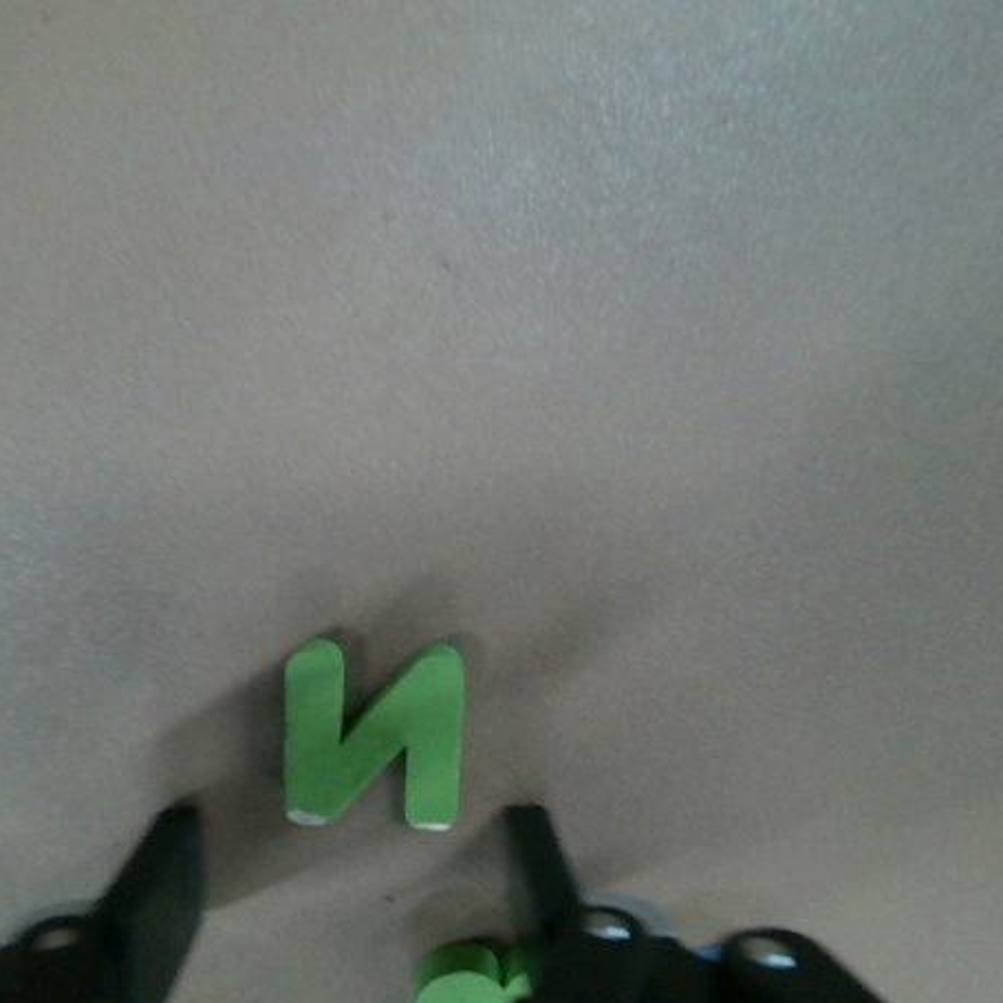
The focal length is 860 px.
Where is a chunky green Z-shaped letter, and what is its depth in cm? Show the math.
Location: (415, 717)
Edge pixels: (287, 730), (461, 737)
Span in the image = sqrt((461 - 287)^2 + (737 - 730)^2) = 174 px
Physical span ≈ 2.9 cm
Depth = focal length * physical span / span in the image = 860 * 2.9 / 174 = 14.3 cm
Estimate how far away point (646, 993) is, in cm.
10.4
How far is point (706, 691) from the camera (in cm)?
14.8
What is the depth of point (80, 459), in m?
0.143
